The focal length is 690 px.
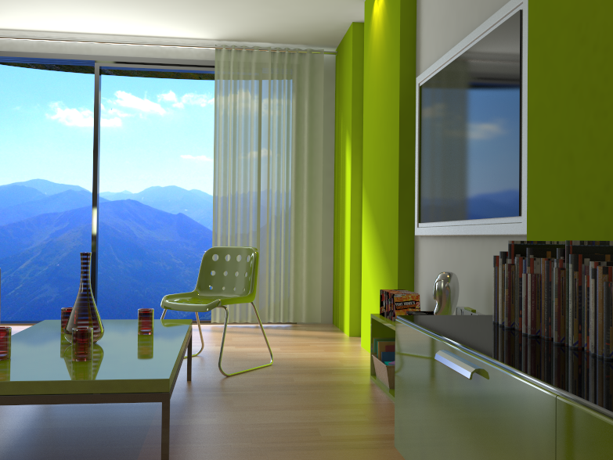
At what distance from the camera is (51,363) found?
258 centimetres

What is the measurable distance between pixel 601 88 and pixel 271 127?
4758 mm

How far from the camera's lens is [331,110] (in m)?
6.67

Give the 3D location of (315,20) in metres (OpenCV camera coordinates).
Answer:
(0.07, -1.75, 5.78)

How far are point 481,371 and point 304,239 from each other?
508cm

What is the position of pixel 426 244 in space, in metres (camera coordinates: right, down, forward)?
(0.68, 0.08, 3.96)

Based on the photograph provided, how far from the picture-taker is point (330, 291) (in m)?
6.66

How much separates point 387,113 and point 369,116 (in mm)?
573

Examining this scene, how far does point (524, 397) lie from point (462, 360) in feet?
1.04

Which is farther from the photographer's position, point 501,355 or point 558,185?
point 558,185

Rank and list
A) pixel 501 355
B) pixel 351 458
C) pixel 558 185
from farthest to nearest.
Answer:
pixel 351 458, pixel 558 185, pixel 501 355

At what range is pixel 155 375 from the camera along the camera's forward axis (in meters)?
2.38

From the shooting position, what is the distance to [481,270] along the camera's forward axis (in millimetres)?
3098

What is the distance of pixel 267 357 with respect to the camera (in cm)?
476

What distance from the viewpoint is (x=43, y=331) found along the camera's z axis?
3431mm

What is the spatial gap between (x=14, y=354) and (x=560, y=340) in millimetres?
2101

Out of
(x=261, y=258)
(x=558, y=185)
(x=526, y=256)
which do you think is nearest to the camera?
(x=526, y=256)

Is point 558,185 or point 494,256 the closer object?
point 494,256

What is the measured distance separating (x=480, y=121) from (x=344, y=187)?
10.0 feet

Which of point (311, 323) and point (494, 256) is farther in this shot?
point (311, 323)

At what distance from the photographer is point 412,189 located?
13.8 ft

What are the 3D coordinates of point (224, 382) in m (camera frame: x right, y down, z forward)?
(-0.46, 0.86, 3.91)

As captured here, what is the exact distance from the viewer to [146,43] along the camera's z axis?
634 centimetres
